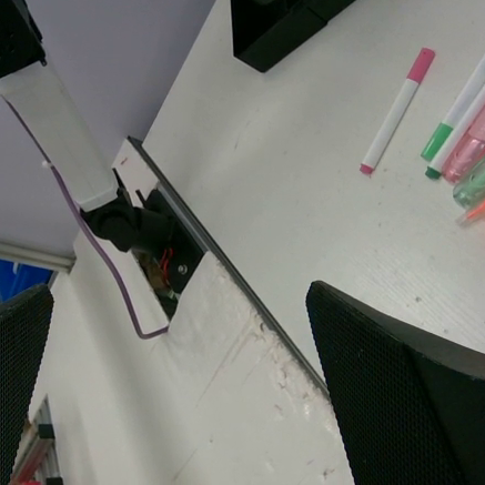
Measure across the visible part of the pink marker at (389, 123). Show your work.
Real span ≈ 12.2 cm
Opposite edges: (364, 172), (430, 49)
Apparent span = √((430 - 364)² + (172 - 49)²) = 140 px
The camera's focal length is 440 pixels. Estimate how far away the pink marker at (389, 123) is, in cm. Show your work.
Distance = focal length · real span / apparent span = 440 · 12.2 / 140 = 38.3 cm
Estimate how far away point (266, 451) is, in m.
0.42
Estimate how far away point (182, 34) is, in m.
0.79
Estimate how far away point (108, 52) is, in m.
0.76
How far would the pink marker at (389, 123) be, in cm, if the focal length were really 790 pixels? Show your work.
Distance = focal length · real span / apparent span = 790 · 12.2 / 140 = 68.8 cm
